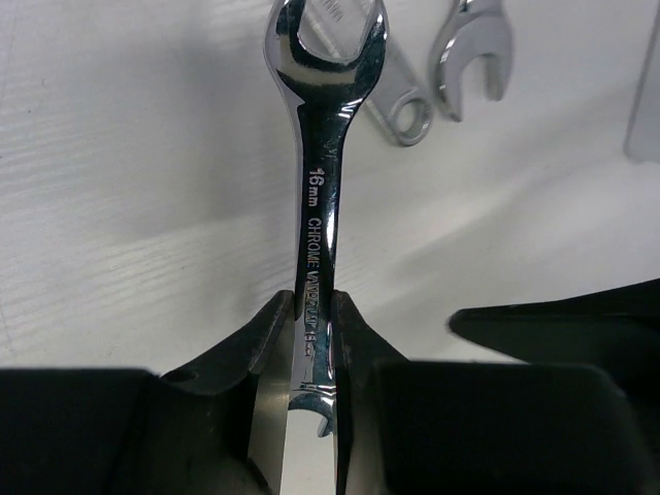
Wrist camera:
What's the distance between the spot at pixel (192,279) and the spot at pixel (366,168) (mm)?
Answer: 95 millimetres
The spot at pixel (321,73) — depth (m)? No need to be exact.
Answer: 0.11 metres
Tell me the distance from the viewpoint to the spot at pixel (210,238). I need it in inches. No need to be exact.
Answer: 7 inches
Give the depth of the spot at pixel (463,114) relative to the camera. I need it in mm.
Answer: 206 millimetres
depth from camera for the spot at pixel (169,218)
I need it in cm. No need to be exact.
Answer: 16 centimetres
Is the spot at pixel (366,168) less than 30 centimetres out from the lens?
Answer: yes
